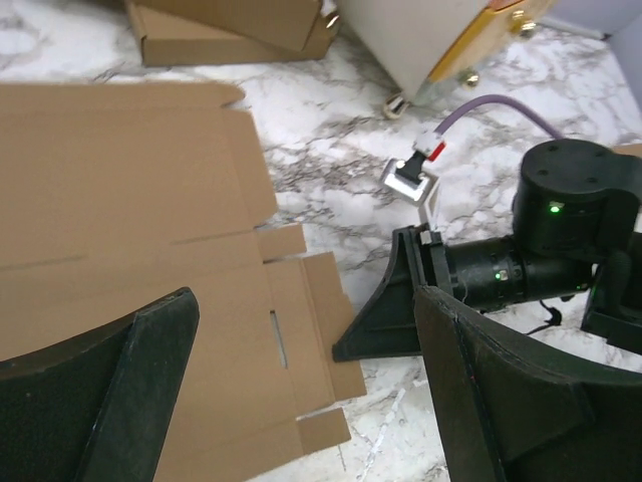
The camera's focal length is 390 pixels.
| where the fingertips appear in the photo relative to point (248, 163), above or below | Below |
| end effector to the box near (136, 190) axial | 0.17 m |
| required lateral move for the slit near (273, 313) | Left |
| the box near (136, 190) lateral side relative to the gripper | Left |
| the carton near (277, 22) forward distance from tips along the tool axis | 0.32 m |
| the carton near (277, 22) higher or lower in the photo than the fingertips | Higher |
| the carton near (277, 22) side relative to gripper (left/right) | Left |
